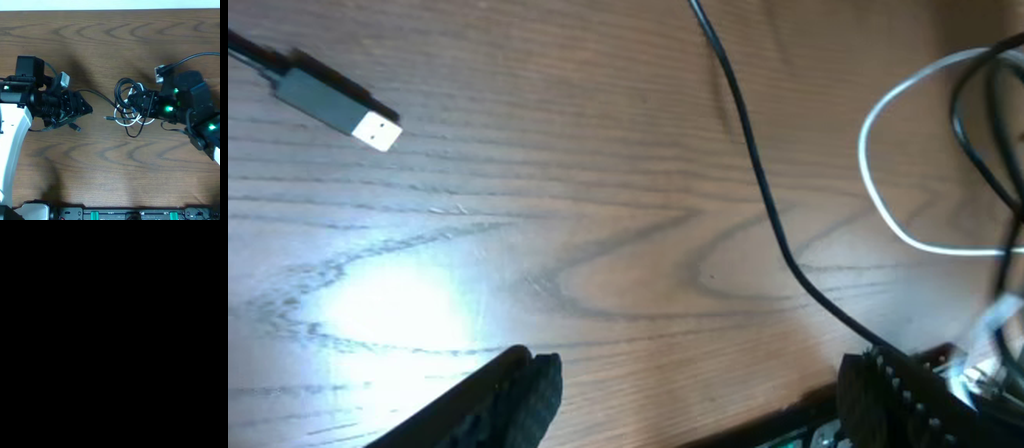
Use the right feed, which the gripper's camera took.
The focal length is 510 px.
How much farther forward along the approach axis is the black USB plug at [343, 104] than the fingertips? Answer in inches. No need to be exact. 4 inches
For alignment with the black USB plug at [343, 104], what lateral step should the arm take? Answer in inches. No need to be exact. Left by 5 inches
